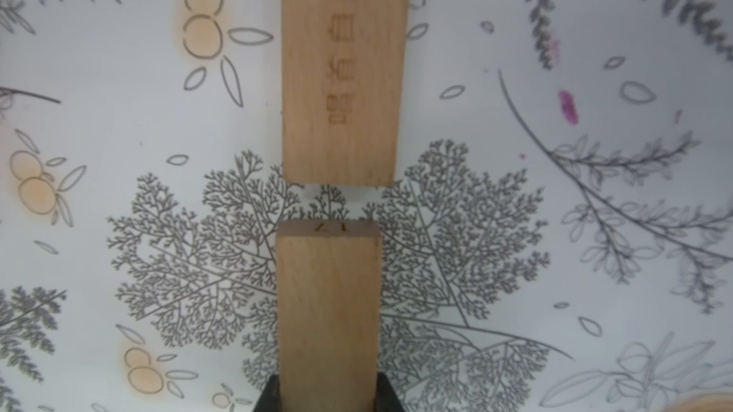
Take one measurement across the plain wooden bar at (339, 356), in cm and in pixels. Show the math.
Real size: about 2.5 cm
Opposite edges: (279, 356), (377, 356)
Size in pixels = 377 - 279 = 98 px
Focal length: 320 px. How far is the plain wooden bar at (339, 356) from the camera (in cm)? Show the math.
Depth = focal length * real size / size in pixels = 320 * 2.5 / 98 = 8.2 cm
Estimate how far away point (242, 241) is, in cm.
8.9
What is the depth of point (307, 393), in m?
0.08
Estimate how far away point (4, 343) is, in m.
0.10
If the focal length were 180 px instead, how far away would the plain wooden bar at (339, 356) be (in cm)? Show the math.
Depth = focal length * real size / size in pixels = 180 * 2.5 / 98 = 4.6 cm
